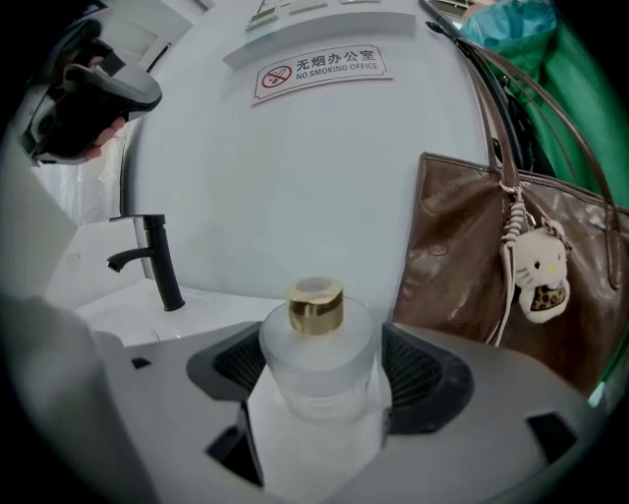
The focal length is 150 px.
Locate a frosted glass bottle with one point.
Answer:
[319,379]

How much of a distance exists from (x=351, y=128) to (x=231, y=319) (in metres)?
0.349

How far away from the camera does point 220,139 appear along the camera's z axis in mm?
230

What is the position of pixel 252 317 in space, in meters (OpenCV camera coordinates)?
(-0.105, 0.106, 0.214)

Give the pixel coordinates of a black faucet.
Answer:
(163, 264)

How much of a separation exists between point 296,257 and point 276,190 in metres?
0.110

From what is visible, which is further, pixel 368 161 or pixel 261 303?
pixel 261 303

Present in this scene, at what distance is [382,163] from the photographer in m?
0.174

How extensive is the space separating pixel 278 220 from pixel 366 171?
147 millimetres

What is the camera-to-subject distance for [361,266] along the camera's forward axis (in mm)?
207

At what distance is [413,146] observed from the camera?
6.19 inches

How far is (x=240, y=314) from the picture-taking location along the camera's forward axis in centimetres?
22.2

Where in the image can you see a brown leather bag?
[492, 257]

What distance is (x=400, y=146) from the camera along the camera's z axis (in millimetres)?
162

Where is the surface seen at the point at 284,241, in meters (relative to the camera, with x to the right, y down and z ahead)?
(-0.052, -0.015, 0.229)

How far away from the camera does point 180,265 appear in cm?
32.0

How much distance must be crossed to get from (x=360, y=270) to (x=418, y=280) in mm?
80

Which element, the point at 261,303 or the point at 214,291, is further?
the point at 214,291

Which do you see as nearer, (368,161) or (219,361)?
(219,361)

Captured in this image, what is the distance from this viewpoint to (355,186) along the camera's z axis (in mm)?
189
